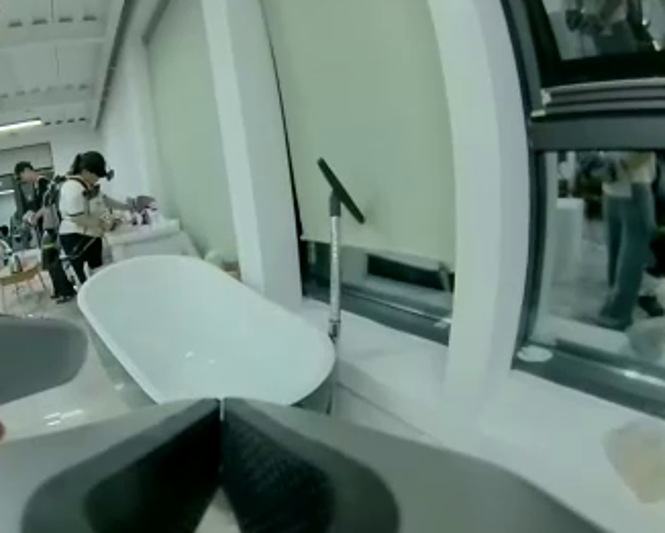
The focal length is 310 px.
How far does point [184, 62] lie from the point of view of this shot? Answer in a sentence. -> Measured from the camera, point [184, 62] is 1665 mm away.
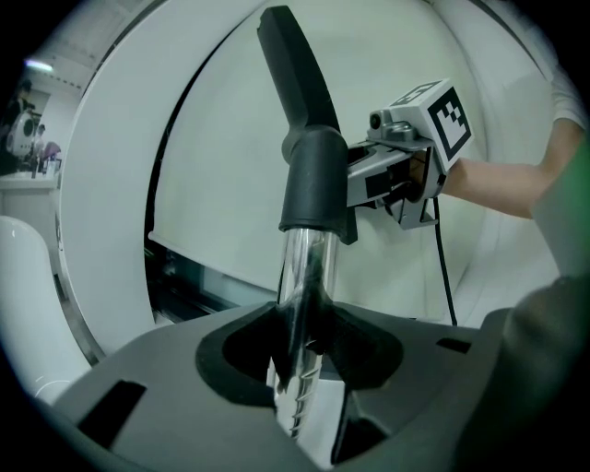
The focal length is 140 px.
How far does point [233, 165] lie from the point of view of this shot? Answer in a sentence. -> Measured from the camera, point [233, 165] is 211 mm away.
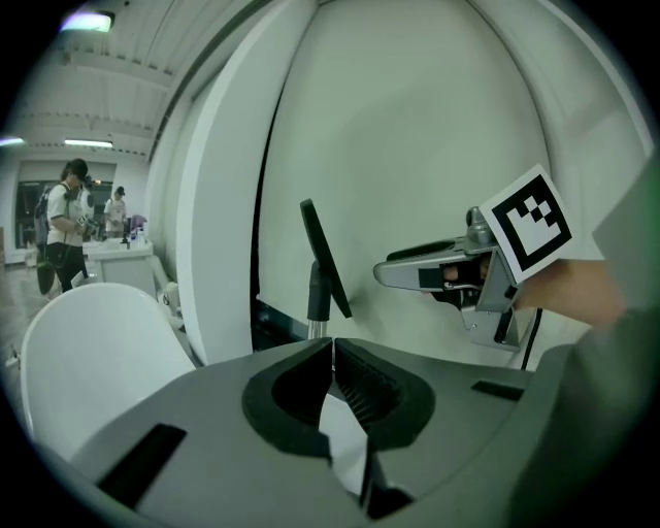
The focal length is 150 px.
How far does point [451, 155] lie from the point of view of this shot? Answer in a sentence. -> Measured from the camera, point [451, 155] is 229 mm away.
